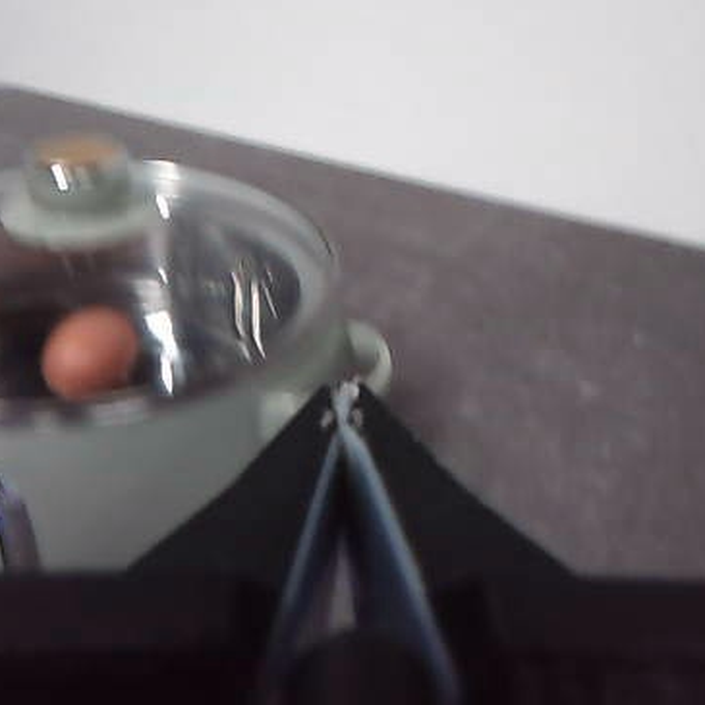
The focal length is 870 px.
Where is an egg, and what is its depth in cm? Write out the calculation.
Position in the image: (89, 352)
Opposite edges: (41, 369), (137, 334)
Apparent size = sqrt((137 - 41)**2 + (369 - 334)**2) = 102 px
Physical size ~ 5.1 cm
Depth = focal length * physical size / apparent size = 870 * 5.1 / 102 = 43.5 cm
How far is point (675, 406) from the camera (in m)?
0.57
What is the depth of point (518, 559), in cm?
8.3
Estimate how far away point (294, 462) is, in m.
0.10
